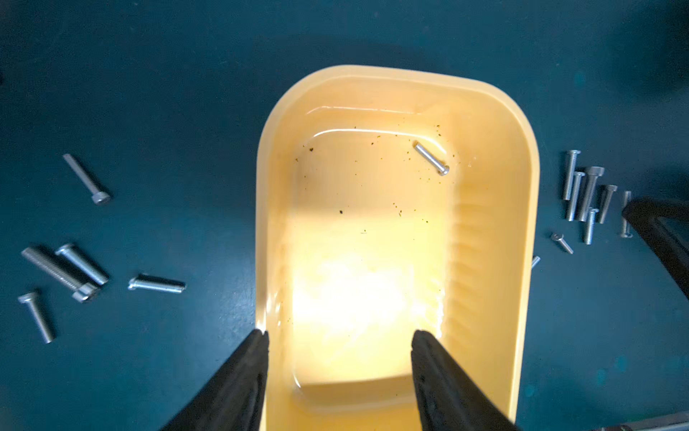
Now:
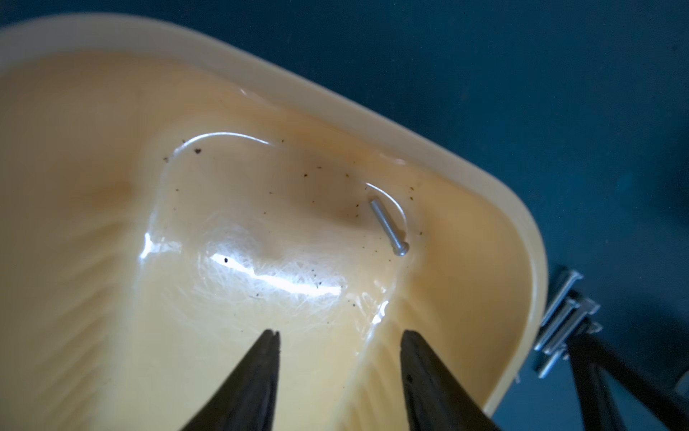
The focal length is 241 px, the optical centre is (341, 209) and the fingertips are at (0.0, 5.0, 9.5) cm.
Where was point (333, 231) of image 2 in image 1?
[399, 174]
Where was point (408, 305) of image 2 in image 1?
[463, 207]
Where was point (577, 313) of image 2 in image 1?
[591, 179]
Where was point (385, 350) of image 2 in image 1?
[460, 245]
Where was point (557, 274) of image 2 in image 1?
[563, 159]
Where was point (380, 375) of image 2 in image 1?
[464, 263]
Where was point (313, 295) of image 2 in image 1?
[399, 221]
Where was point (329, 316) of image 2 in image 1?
[414, 234]
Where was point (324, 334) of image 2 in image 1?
[413, 246]
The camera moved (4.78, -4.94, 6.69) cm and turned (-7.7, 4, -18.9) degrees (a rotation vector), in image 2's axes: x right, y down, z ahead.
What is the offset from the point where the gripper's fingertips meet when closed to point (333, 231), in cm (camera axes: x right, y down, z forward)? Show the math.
Match in image 1: (399, 174)
Lens distortion: small
Corrected for the turn = (399, 174) rotated by (7.7, -4, 18.9) degrees = (396, 160)
Shift in y = 160 - 231 = -71 px
Pixels from centre = 160 - 209 = -49 px
Depth = (focal length · move down - pixels from centre · move ahead) / shift = (241 · (-4.94) - (-49) · 6.69) / (-71) = (-1190.54 - (-327.81)) / (-71) = -862.73 / (-71) = 12.2 cm
Right of the camera = (x - centre x) · depth / focal length = (333 - 341) · 12.2 / 241 = -0.4 cm
Down from the camera = (y - centre y) · depth / focal length = (231 - 209) · 12.2 / 241 = 1.1 cm
Offset = (right, down, depth) - fingertips = (-0.4, 1.1, 12.2) - (0.0, 5.0, 9.5) = (-0.4, -3.9, 2.7) cm
Would the fingertips close on that exact spot? no
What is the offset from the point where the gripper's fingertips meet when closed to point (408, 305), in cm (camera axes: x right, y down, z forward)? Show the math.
Match in image 1: (463, 207)
Lens distortion: small
Corrected for the turn = (463, 207) rotated by (7.7, -4, 18.9) degrees = (442, 211)
Shift in y = 211 - 305 = -94 px
Pixels from centre = 211 - 209 = 2 px
Depth = (focal length · move down - pixels from centre · move ahead) / shift = (241 · (-4.94) - 2 · 6.69) / (-94) = (-1190.54 - 13.38) / (-94) = -1203.92 / (-94) = 12.8 cm
Right of the camera ≈ 3.6 cm
Down from the camera ≈ 4.8 cm
Offset = (right, down, depth) - fingertips = (3.6, 4.8, 12.8) - (0.0, 5.0, 9.5) = (3.6, -0.2, 3.3) cm
Would the fingertips close on that exact spot? no
